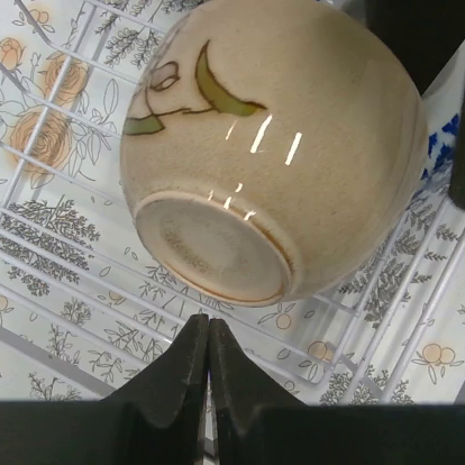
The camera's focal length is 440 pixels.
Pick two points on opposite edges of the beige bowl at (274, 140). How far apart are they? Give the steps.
Physical size ≈ 9.5 cm
Opposite edges: (143, 79), (394, 222)
Size in the image = sqrt((394 - 143)^2 + (222 - 79)^2) = 289 px
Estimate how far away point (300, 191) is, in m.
0.123
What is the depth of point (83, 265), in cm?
25.6
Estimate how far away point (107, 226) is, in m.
0.254
